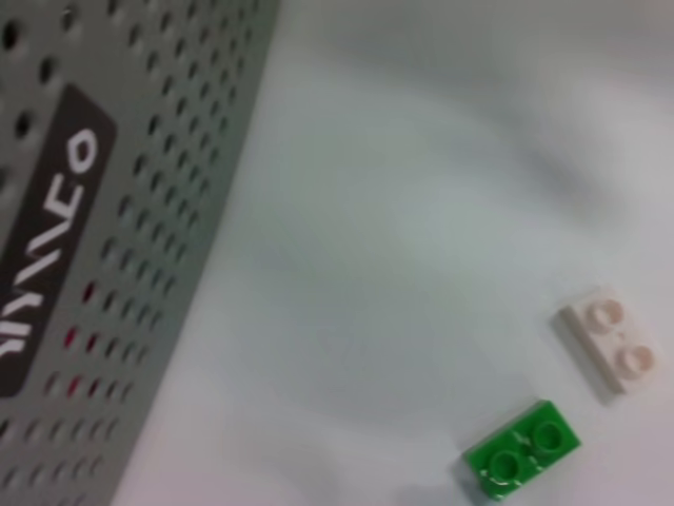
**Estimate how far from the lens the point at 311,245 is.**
It's 8.8 in away.

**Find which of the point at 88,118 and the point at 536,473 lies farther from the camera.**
The more distant is the point at 536,473.

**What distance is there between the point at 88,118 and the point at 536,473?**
They're about 6.2 in apart.

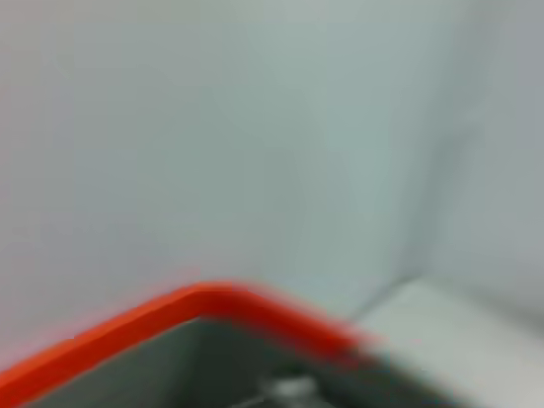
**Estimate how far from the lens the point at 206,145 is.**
It's 16.2 in away.

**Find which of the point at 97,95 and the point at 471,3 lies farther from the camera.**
The more distant is the point at 471,3.

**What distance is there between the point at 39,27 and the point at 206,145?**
They're about 5.9 in apart.

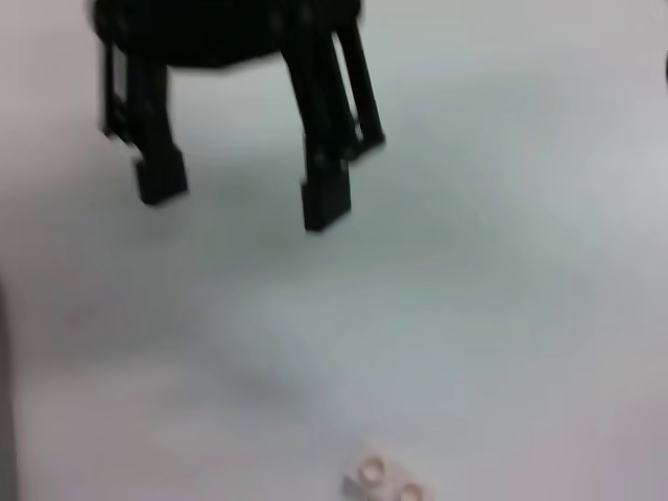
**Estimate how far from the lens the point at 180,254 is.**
It's 10.9 in away.

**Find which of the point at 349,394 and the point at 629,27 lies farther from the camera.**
The more distant is the point at 629,27.

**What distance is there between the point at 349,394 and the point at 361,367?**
They're about 0.5 in apart.

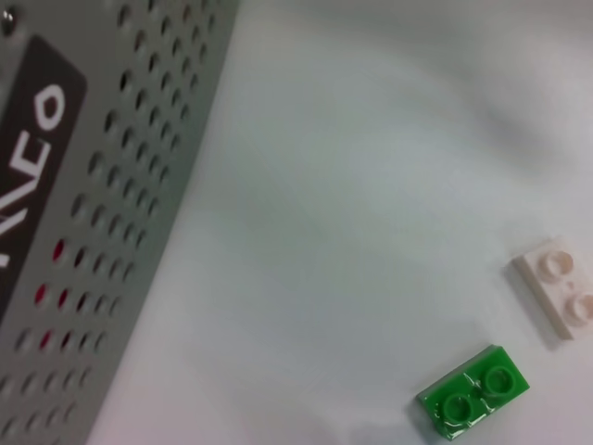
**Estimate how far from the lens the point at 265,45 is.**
It's 8.6 in away.

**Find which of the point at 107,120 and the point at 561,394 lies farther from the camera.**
The more distant is the point at 561,394.

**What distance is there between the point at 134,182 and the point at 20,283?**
They're about 1.9 in apart.

